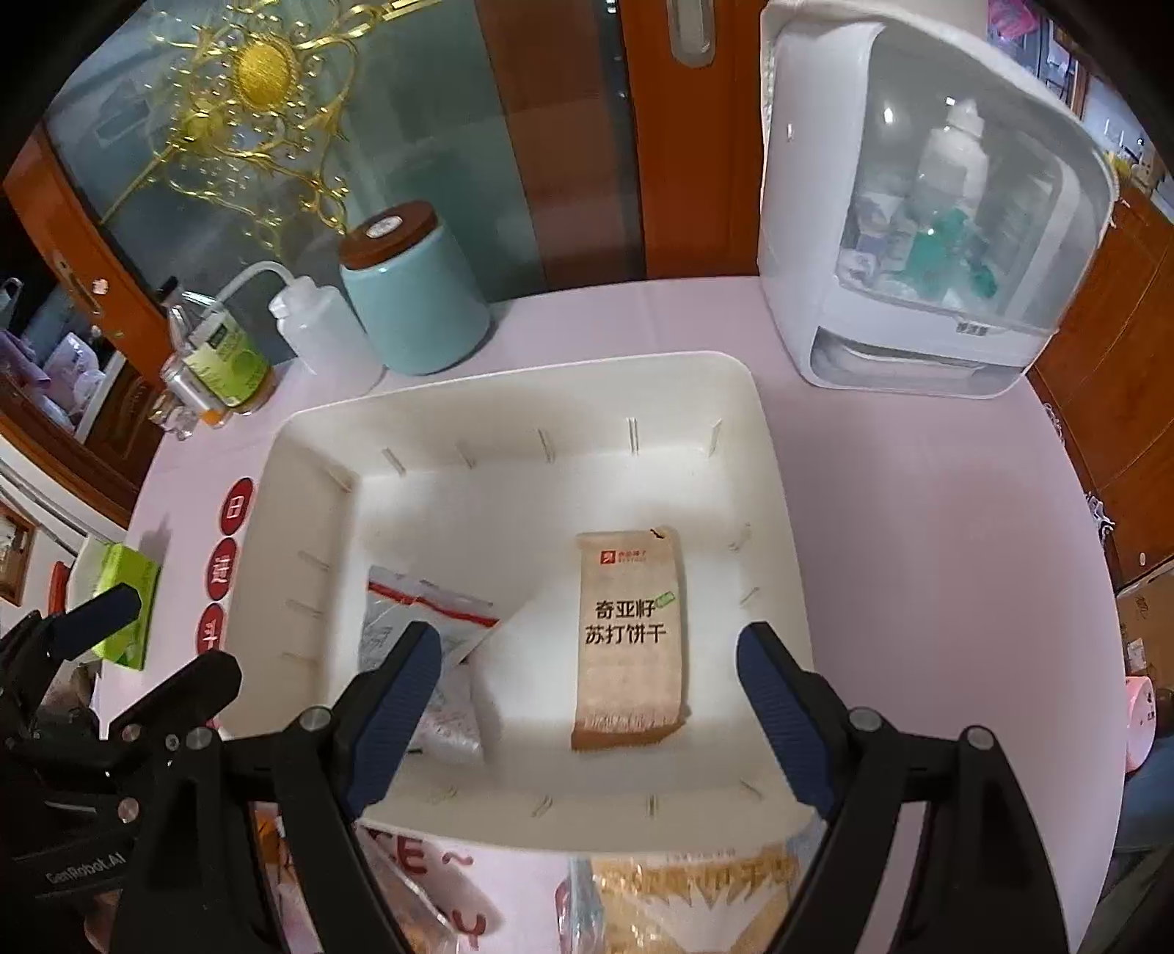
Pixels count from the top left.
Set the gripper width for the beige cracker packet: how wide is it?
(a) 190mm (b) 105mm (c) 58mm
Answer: (c)
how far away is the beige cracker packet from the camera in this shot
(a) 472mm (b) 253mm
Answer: (b)
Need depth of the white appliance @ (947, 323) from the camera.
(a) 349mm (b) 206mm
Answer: (b)
